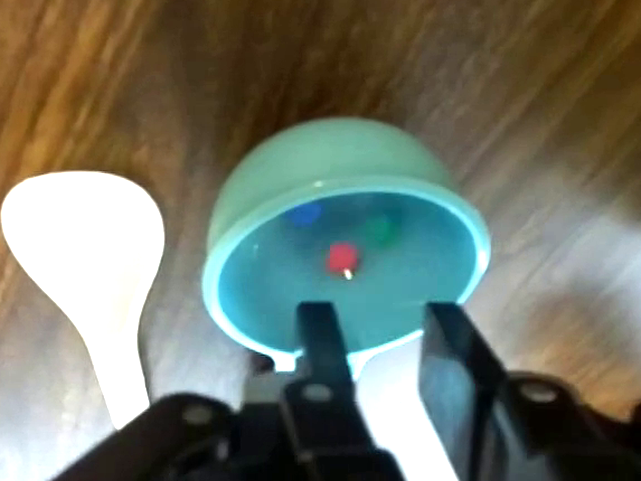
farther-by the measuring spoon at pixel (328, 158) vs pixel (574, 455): 59 mm
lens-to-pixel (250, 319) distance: 191 mm
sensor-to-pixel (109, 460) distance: 105 mm
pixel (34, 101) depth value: 176 mm
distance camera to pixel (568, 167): 214 mm
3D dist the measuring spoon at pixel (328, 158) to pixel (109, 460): 80 mm
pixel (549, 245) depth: 232 mm
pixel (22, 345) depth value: 224 mm
